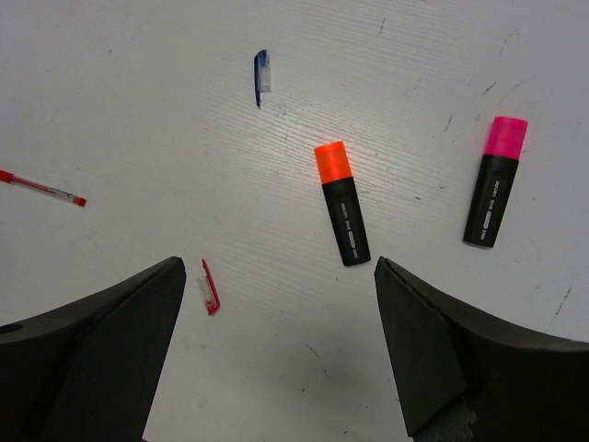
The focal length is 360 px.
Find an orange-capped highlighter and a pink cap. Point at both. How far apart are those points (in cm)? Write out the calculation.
Orange-capped highlighter: at (340, 193), depth ≈ 30.4 cm
Pink cap: at (508, 131), depth ≈ 28.6 cm
Gap across the image ≈ 14.1 cm
Depth gap = 30.4 - 28.6 = 1.8 cm
Total distance = √(gap across the image² + depth gap²) = √(14.1² + 1.8²) = 14.2 cm
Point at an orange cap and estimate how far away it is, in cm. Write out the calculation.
Pixel: (332, 158)
Edges: (328, 144), (337, 179)
Span in the image = √((337 - 328)² + (179 - 144)²) = 36 px
True span ≈ 3.1 cm
Distance = focal length · true span / span in the image = 360 · 3.1 / 36 = 31.0 cm
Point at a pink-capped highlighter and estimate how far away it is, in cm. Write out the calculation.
Pixel: (500, 161)
Edges: (476, 244), (512, 118)
Span in the image = √((512 - 476)² + (244 - 118)²) = 131 px
True span ≈ 10.4 cm
Distance = focal length · true span / span in the image = 360 · 10.4 / 131 = 28.6 cm
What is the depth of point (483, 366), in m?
0.066
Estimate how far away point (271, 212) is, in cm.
32.8
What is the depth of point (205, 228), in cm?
33.7
